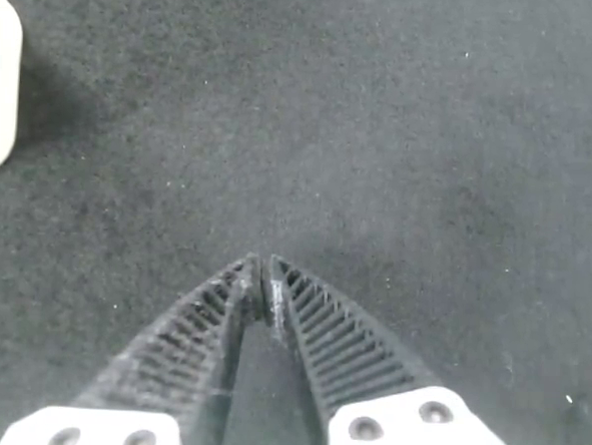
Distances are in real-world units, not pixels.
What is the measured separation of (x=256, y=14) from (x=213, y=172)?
6.8 centimetres

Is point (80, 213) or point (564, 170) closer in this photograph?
point (80, 213)

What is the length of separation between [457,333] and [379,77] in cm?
10.4

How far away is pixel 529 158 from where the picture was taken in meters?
0.19

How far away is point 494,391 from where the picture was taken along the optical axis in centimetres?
16.7

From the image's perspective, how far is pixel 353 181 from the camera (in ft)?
0.57

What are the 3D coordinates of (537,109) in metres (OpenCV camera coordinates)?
(0.104, -0.049, 0.196)

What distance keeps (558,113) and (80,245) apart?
199 mm

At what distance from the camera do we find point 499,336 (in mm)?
172

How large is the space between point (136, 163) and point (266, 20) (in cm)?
7.7

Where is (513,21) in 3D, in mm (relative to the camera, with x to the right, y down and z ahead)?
(98, -91, 203)

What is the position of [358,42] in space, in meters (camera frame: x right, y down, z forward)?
(0.025, -0.074, 0.185)

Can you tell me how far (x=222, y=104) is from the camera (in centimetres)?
16.8

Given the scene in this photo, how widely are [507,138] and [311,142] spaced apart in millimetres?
84

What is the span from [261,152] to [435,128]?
0.07 metres

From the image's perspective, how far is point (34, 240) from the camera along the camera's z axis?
14.7 centimetres

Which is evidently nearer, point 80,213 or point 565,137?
point 80,213

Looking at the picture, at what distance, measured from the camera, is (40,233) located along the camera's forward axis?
148 mm

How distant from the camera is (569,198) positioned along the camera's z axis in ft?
0.62

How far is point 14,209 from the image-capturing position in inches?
5.82
